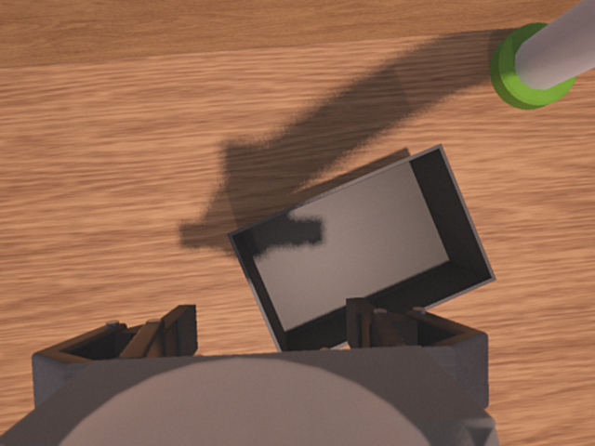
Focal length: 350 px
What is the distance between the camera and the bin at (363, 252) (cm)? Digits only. 39.4
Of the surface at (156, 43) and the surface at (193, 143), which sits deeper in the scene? surface at (156, 43)
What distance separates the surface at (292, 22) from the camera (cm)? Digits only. 117.3
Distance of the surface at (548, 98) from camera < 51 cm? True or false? True
